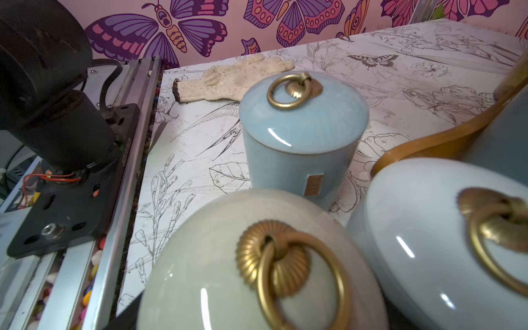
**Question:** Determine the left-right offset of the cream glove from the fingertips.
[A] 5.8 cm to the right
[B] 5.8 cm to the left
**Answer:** B

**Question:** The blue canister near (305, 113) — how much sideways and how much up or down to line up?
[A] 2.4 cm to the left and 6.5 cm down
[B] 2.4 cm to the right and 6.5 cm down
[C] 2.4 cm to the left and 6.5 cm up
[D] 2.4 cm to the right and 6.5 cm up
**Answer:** D

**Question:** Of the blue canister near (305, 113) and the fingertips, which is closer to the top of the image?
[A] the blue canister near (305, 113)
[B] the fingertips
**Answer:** A

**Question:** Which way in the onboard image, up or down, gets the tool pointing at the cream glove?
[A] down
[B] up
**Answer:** B

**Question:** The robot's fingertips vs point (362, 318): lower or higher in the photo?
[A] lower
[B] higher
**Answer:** B

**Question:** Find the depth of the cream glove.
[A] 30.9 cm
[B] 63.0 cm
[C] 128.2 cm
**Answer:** A

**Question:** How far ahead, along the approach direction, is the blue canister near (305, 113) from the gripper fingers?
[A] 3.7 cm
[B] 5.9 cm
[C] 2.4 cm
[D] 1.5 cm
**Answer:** A

